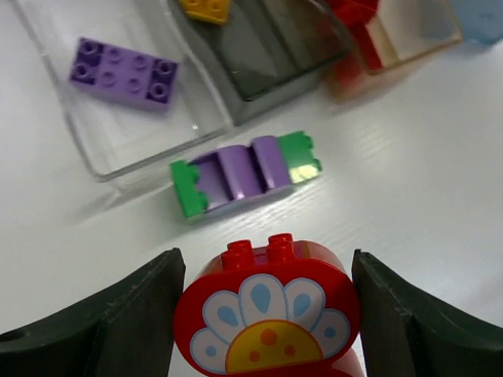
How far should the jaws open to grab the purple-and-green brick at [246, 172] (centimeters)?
roughly 3.1 centimeters
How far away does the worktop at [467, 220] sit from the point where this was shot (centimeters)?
roughly 32.8 centimeters
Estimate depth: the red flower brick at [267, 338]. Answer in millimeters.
roughly 130 millimeters
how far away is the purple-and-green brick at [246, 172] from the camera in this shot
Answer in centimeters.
roughly 23.1 centimeters
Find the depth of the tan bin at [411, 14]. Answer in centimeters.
roughly 30.5 centimeters
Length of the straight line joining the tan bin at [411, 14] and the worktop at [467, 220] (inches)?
roughly 6.6 inches
